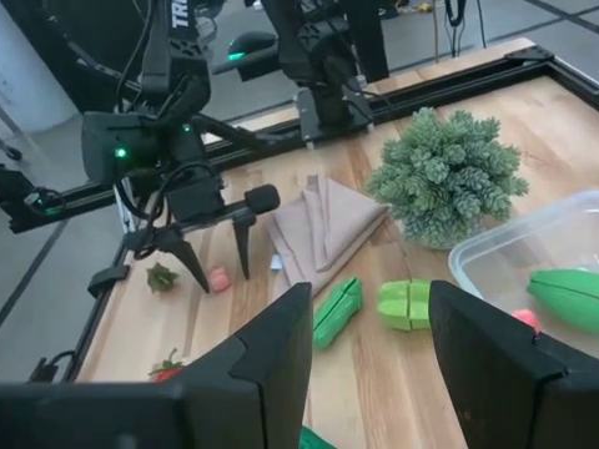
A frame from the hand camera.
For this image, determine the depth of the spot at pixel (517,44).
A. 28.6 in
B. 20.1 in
A
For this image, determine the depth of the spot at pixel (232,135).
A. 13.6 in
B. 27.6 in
B
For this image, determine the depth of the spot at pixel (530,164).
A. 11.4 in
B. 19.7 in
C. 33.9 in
B
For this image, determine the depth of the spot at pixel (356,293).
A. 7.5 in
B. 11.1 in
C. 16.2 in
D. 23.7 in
C
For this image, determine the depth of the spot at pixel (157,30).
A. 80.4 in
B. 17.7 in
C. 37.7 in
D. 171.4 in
B
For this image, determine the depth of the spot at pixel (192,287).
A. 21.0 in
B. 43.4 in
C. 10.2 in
A
